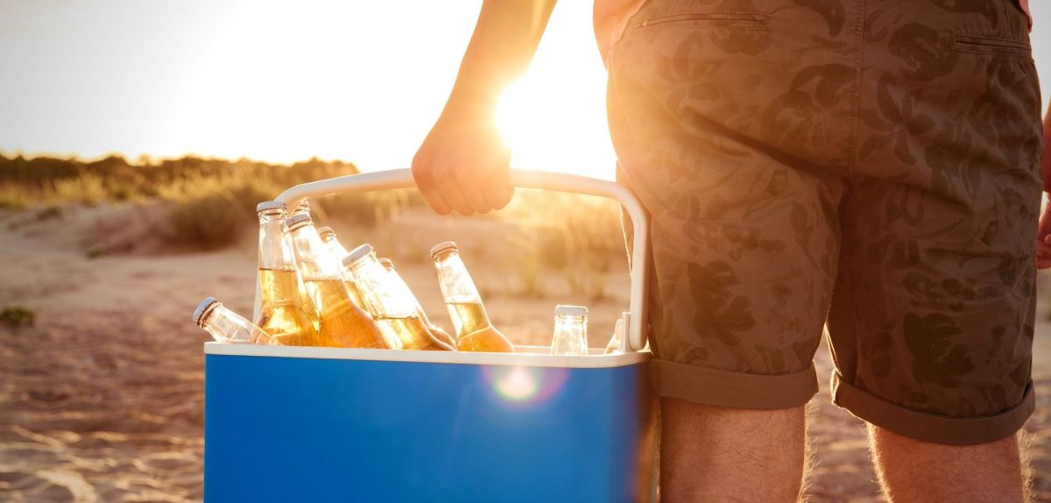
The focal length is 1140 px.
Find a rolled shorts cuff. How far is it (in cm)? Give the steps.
Position in the image: (931, 421)
Edge pixels: (832, 400), (1019, 428)
Span in pixels = sqrt((1019 - 832)**2 + (428 - 400)**2) = 189 px
Real span ~ 19.3 cm
Distance from the camera = focal length * real span / span in pixels = 1140 * 19.3 / 189 = 116.4 cm
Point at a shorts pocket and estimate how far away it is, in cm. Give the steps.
Position in the image: (711, 20)
Edge pixels: (642, 21), (766, 20)
Span in pixels = sqrt((766 - 642)**2 + (21 - 20)**2) = 124 px
Real span ~ 11.8 cm
Distance from the camera = focal length * real span / span in pixels = 1140 * 11.8 / 124 = 108.5 cm
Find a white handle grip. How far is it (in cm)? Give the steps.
Position in the image: (519, 182)
Edge pixels: (289, 188), (648, 251)
Span in pixels = sqrt((648 - 289)**2 + (251 - 188)**2) = 364 px
Real span ~ 38.4 cm
Distance from the camera = focal length * real span / span in pixels = 1140 * 38.4 / 364 = 120.3 cm
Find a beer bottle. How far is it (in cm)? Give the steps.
Position in the image: (280, 283)
Edge pixels: (266, 201), (292, 345)
Span in pixels = sqrt((292 - 266)**2 + (345 - 201)**2) = 146 px
Real span ~ 16.4 cm
Distance from the camera = focal length * real span / span in pixels = 1140 * 16.4 / 146 = 128.1 cm
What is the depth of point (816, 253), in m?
1.101
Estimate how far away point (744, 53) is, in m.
1.088
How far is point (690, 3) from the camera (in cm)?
109.7
